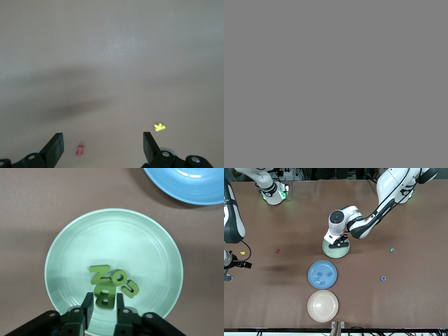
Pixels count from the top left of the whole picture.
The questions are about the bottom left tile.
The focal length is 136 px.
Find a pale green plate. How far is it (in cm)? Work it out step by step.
Pixel: (70, 255)
Edge pixels: (47, 292), (177, 248)
Apparent span = √((177 - 47)² + (292 - 248)²) = 137 px
Real span ≈ 19.4 cm
Depth = focal length · real span / apparent span = 136 · 19.4 / 137 = 19.3 cm
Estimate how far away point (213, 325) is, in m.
0.24
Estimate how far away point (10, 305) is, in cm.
23.2
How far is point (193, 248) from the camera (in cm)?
20.8
